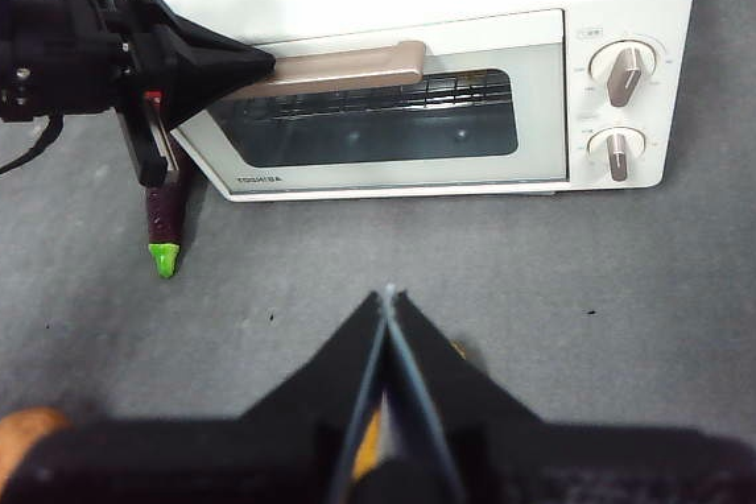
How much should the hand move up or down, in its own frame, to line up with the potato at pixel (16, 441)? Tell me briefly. Shift 238 mm down.
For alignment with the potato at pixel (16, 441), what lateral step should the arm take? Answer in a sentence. The horizontal offset in the image from the tool tip to the potato at pixel (16, 441) is 258 mm to the left.
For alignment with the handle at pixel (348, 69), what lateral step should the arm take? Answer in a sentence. The horizontal offset in the image from the tool tip to the handle at pixel (348, 69) is 25 mm to the left.
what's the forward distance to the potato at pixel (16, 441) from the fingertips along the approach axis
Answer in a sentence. The gripper's remaining advance to be level with the potato at pixel (16, 441) is 204 mm.
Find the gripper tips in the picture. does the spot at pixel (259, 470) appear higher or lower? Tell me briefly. In the picture, the spot at pixel (259, 470) appears lower than the gripper tips.
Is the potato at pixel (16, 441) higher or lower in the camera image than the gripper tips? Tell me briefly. In the camera image, the potato at pixel (16, 441) appears lower than the gripper tips.
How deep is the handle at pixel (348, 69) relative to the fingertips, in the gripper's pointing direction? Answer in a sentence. The remaining forward travel before the fingers are even with the handle at pixel (348, 69) is 239 mm.
